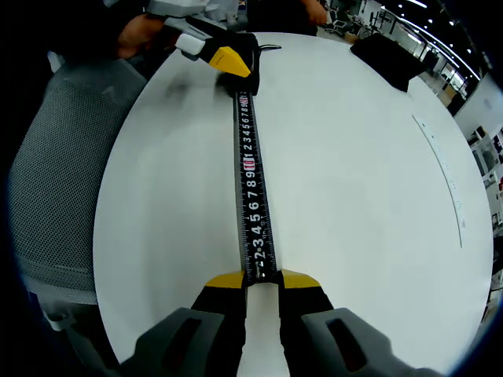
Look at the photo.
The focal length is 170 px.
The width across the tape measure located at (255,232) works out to 0.9 in.
